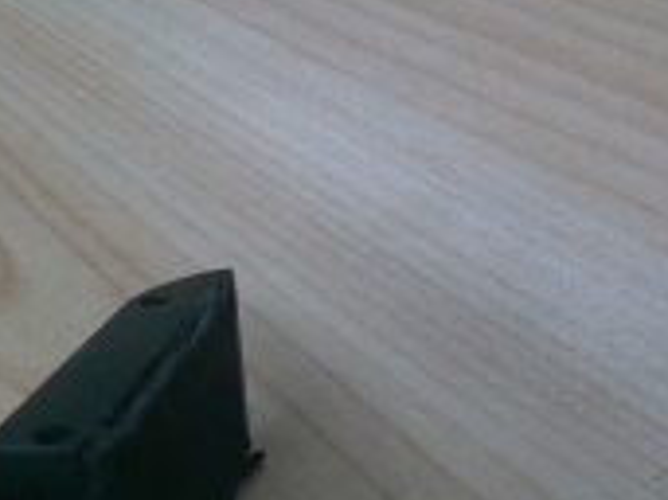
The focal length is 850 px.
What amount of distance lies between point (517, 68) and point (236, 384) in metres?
0.07

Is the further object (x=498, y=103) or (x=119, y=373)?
(x=498, y=103)

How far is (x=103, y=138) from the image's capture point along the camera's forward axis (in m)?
0.14

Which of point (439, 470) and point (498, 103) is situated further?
point (498, 103)

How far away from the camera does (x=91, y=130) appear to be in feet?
0.45

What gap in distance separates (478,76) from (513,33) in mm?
11

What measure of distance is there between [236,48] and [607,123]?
0.06 m

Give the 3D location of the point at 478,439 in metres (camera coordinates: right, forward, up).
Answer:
(0.018, 0.104, -0.024)

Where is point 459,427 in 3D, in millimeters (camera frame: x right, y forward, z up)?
(16, 105, -22)

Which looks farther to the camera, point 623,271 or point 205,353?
point 623,271

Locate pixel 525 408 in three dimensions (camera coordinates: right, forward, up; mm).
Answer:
(24, 105, -20)

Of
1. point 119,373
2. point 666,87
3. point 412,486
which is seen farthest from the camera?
point 666,87

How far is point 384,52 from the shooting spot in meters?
0.14

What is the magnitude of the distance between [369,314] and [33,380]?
0.04 m

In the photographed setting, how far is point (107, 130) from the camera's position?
0.446 ft

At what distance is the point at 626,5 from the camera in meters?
0.14

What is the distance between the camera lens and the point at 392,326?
11.3 centimetres

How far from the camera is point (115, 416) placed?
0.216ft

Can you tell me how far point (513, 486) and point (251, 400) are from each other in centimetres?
3.5

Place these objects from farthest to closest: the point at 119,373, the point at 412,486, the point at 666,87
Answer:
the point at 666,87 → the point at 412,486 → the point at 119,373

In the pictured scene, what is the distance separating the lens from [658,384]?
0.342 feet

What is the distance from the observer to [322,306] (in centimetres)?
11.6

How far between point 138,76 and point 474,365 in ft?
0.24
